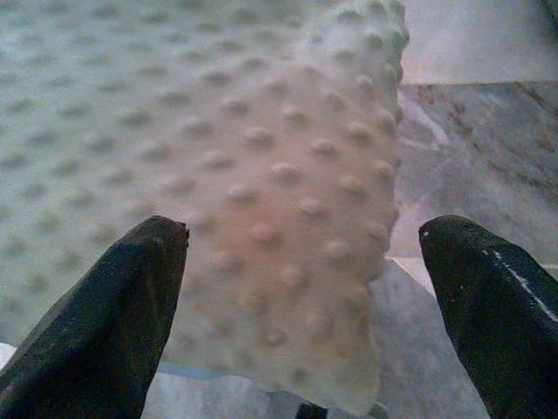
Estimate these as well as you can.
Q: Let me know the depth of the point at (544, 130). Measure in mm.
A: Estimated at 589 mm.
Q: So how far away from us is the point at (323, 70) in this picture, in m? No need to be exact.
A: Estimated at 0.16 m.
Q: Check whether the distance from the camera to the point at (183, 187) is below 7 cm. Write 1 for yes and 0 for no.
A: 0
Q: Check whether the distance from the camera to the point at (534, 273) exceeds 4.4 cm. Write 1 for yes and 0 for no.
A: 1
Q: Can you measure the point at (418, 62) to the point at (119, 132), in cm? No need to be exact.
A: About 66 cm apart.
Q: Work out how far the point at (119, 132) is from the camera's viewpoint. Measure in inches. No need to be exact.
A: Looks like 6 in.
